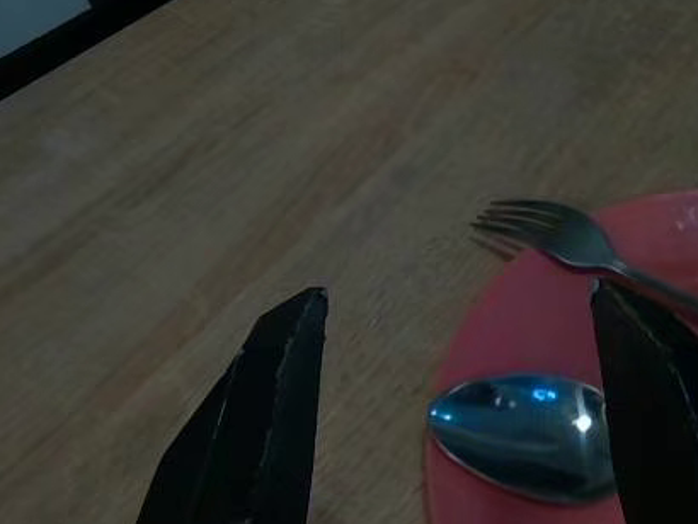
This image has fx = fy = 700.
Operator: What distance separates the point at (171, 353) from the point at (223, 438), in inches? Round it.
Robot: That's roughly 8 in.
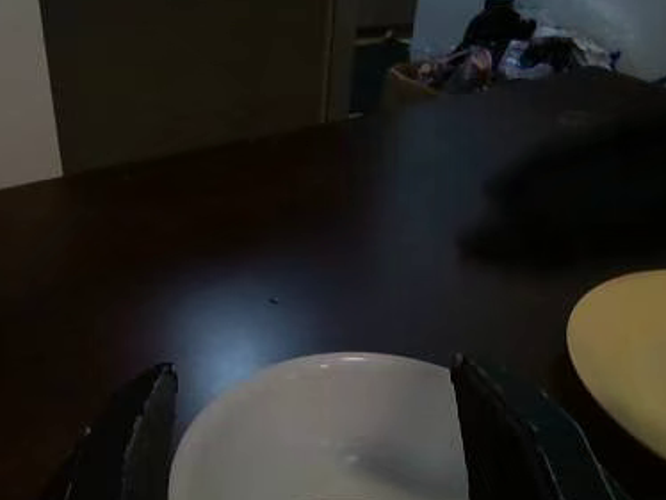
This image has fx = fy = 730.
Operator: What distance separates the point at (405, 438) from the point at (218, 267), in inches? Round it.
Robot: That's roughly 8 in.
